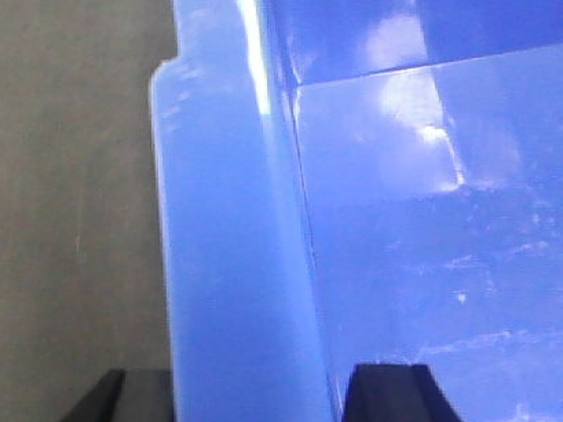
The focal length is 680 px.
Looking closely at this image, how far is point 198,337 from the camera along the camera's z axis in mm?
93

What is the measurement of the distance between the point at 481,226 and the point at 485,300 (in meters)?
0.031

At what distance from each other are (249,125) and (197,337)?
1.41 inches

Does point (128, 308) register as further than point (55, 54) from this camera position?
No

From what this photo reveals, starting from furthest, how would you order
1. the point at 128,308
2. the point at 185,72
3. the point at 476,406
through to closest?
the point at 128,308 → the point at 476,406 → the point at 185,72

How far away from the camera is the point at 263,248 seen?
9.9 centimetres

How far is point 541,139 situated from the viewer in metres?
0.297

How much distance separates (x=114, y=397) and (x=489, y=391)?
0.194 meters

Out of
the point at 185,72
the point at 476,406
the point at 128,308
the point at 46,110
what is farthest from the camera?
the point at 46,110

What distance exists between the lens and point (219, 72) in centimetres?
11.4

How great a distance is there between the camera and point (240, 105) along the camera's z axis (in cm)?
11.1

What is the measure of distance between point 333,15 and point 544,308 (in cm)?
14.1

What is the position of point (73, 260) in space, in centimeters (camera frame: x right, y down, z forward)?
(-14.7, 3.5, 47.4)

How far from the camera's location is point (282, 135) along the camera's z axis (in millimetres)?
112

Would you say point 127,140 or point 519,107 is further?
point 127,140

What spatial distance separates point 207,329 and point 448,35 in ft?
0.778

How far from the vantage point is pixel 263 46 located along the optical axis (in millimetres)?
119

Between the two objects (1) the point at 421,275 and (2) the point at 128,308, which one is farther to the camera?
(2) the point at 128,308

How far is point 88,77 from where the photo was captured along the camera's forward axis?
0.563 m

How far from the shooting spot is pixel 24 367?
43.7cm

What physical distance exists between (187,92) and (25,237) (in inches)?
16.40

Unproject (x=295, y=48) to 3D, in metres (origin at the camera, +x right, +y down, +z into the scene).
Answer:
(0.006, -0.070, 0.294)

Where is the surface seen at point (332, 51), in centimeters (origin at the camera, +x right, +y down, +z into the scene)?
(2.2, -7.0, 29.7)
